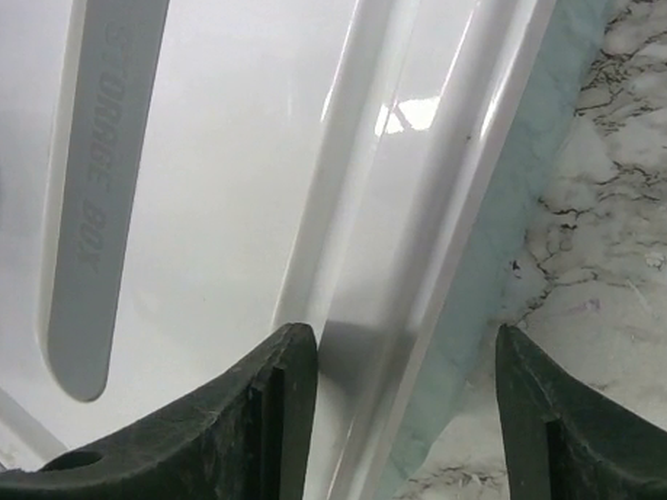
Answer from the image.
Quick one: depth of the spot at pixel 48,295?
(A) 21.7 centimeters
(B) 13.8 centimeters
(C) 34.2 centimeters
A
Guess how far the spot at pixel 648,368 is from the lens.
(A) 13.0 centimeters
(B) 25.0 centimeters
B
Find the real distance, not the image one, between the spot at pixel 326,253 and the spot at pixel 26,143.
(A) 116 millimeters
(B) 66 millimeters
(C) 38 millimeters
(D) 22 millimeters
A
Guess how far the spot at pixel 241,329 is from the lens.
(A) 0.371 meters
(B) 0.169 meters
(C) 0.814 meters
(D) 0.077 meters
B
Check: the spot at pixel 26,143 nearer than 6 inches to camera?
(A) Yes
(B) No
B
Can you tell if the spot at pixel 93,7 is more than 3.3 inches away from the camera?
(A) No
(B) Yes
B
